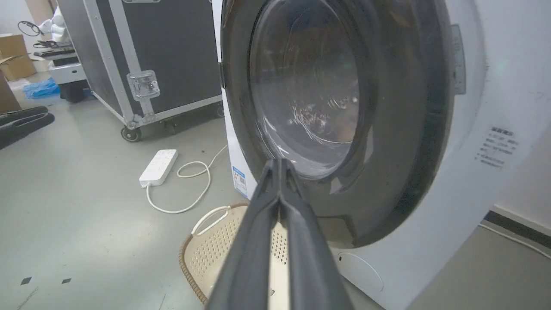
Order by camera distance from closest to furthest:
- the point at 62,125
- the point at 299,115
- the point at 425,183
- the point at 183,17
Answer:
1. the point at 425,183
2. the point at 299,115
3. the point at 183,17
4. the point at 62,125

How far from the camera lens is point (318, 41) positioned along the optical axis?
0.368 metres

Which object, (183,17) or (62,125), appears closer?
(183,17)

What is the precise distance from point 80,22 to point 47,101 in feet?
5.282

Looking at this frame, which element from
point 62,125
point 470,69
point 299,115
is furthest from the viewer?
point 62,125

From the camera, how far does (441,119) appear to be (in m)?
0.157

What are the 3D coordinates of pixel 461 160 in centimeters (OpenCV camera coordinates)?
(23.9, 0.9, 26.1)

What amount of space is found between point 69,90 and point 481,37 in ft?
8.258

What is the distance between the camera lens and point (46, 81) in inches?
75.57

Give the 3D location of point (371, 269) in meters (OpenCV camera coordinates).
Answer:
(0.213, 0.255, 0.454)

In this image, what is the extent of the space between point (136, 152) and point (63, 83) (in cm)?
128.6

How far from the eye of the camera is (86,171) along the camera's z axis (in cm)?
95.8

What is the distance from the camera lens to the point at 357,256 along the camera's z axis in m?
0.470

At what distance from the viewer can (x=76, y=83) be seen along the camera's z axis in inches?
68.50

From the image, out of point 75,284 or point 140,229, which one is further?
point 140,229

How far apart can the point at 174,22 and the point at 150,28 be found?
116mm

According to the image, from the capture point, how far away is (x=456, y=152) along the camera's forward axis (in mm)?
263

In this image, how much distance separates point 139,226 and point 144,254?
0.123 meters

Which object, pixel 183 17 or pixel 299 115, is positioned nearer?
pixel 299 115

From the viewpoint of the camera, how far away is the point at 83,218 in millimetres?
727

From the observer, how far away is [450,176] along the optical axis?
0.276 metres

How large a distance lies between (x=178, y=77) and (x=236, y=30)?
2.566ft

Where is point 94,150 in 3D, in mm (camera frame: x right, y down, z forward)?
(-976, -18, 1111)
